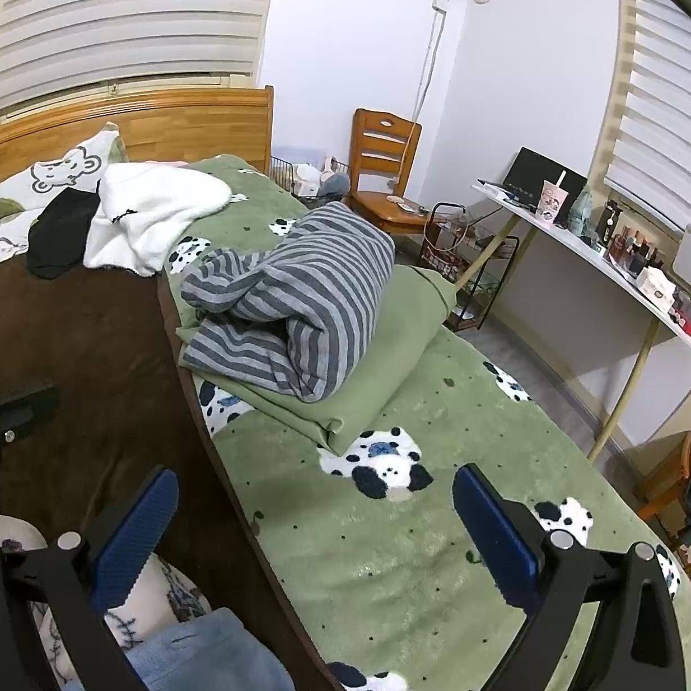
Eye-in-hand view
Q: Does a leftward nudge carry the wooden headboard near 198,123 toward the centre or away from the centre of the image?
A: away from the centre
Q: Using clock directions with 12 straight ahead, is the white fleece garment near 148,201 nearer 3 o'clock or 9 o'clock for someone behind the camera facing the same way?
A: 9 o'clock
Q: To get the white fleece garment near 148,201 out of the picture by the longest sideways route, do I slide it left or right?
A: right
